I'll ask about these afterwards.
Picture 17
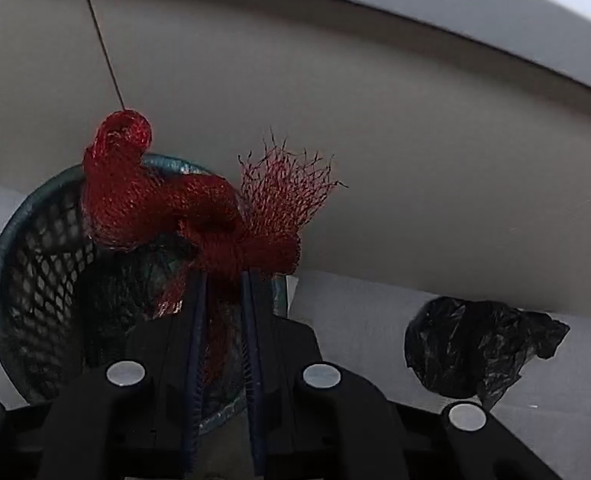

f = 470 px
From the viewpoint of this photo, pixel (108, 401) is 6.9 cm away.
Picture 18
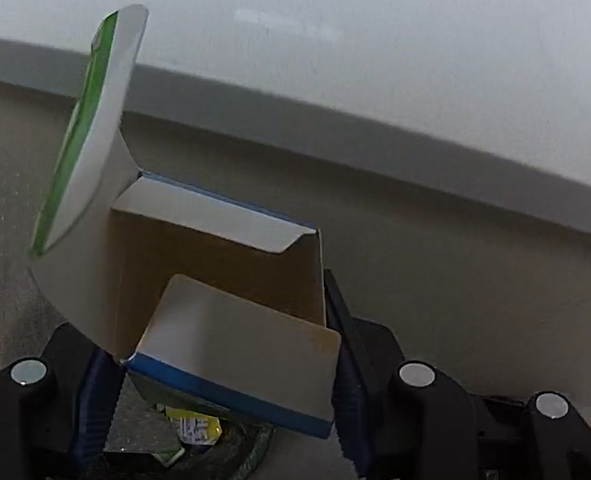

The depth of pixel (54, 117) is 26.9 cm.
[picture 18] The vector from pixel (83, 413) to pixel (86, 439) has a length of 0.5 cm.
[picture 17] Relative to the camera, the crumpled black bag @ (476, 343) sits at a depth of 85.0 cm.
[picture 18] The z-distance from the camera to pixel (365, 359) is 8.9 cm.
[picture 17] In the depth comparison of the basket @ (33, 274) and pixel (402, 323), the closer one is the basket @ (33, 274).
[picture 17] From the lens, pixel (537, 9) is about 15.0 cm away.
